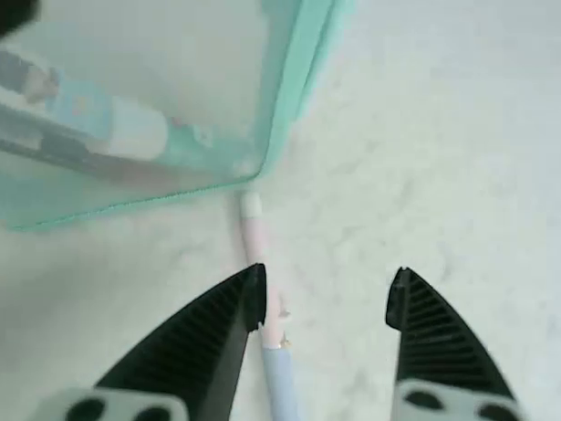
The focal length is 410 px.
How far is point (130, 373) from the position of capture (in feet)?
0.279

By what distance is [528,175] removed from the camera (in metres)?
0.264

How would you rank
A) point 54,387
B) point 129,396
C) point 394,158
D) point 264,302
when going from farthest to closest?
1. point 394,158
2. point 54,387
3. point 264,302
4. point 129,396

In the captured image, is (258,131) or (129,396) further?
(258,131)

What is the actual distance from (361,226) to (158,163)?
0.120m

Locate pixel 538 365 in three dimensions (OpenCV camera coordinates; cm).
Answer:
(15.4, 9.2, 24.0)

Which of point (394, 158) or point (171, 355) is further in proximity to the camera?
point (394, 158)

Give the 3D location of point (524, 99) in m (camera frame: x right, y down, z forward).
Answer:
(0.165, -0.076, 0.276)

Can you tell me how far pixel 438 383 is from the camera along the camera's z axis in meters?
0.082

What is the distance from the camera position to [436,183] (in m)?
0.252

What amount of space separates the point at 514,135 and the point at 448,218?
7.8 cm

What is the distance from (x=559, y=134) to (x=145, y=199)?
0.271 meters

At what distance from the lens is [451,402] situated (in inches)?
2.98

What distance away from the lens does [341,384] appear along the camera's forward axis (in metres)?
0.220

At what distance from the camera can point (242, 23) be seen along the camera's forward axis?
0.253m

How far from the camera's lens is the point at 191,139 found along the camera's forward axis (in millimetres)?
232

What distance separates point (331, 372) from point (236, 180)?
0.116m
